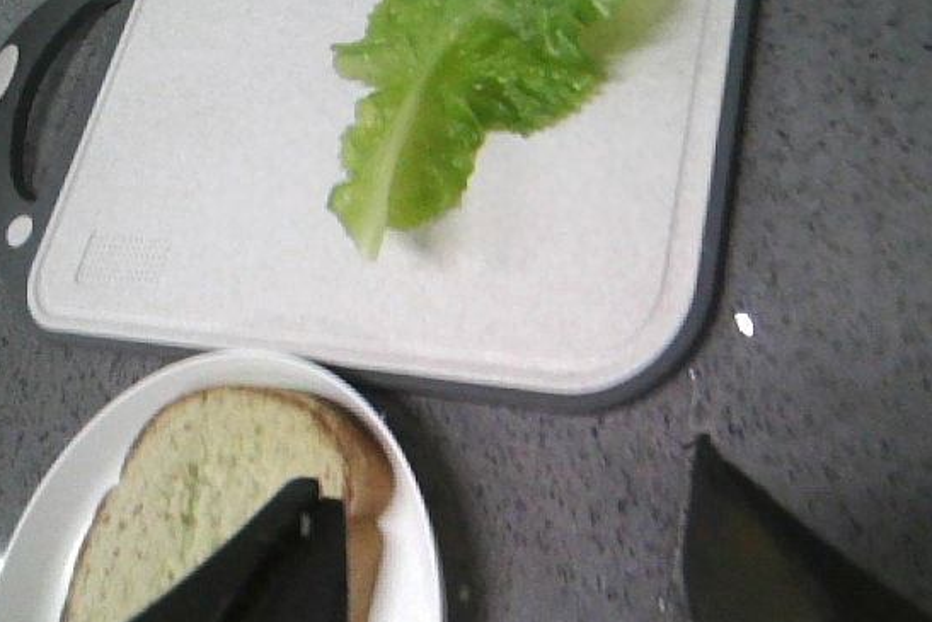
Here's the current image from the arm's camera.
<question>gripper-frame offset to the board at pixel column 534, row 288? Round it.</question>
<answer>1 cm to the right, 2 cm down and 17 cm forward</answer>
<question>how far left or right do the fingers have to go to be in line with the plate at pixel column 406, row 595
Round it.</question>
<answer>3 cm to the left</answer>
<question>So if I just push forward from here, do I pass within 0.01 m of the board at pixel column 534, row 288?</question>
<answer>No</answer>
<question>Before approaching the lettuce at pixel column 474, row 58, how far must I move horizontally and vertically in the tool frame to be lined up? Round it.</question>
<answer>1 cm to the left and 5 cm up</answer>
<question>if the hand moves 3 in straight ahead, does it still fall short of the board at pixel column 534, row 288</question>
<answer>Yes</answer>
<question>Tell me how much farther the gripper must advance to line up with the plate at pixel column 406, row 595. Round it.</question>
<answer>11 cm</answer>
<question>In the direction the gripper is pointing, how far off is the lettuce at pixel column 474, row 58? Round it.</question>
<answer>22 cm</answer>
